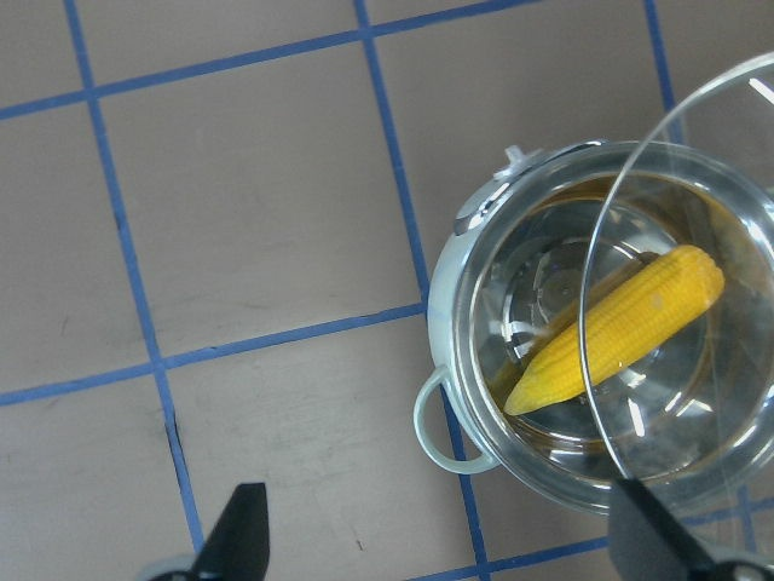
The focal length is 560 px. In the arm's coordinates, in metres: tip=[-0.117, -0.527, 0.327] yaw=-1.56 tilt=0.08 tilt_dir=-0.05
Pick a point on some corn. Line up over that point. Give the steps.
Corn: pixel (679, 285)
Spot straight below the gripper: (403, 348)
Error right in the image ≈ 0.191 m
Error up in the image ≈ 0.055 m
Image right, in the arm's axes = (cos(yaw), sin(yaw)) = (cos(-1.56), sin(-1.56)) = (0.011, -1.000)
Image up, in the arm's axes = (-sin(yaw), cos(yaw)) = (1.000, 0.011)
Move = error right × image right + error up × image up = 0.191 × (0.011, -1.000) + 0.055 × (1.000, 0.011) = (0.057, -0.190) m
New position = tip + move = (-0.117, -0.527) + (0.057, -0.190) = (-0.060, -0.717) m
Length of the move = √(0.057² + (-0.190)²) = 0.198 m
Lined up to begin with (within 0.02 m)? 0.198 ≥ 0.02, so no
